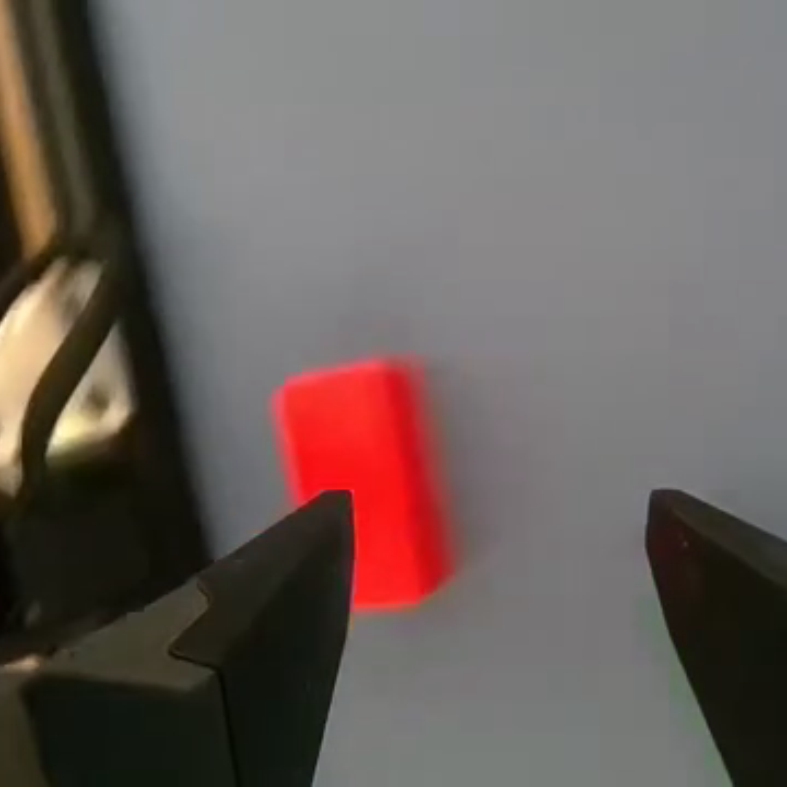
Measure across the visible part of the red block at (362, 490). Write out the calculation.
True size ≈ 6.1 cm
Opposite edges: (339, 365), (385, 606)
Size in pixels = sqrt((385 - 339)^2 + (606 - 365)^2) = 245 px
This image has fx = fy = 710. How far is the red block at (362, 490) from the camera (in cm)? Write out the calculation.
Distance from the camera = focal length * true size / size in pixels = 710 * 6.1 / 245 = 17.7 cm
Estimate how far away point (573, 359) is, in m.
0.168
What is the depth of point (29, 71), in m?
0.227
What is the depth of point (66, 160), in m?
0.224
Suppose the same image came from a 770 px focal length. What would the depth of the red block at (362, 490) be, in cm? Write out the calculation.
Distance from the camera = focal length * true size / size in pixels = 770 * 6.1 / 245 = 19.2 cm
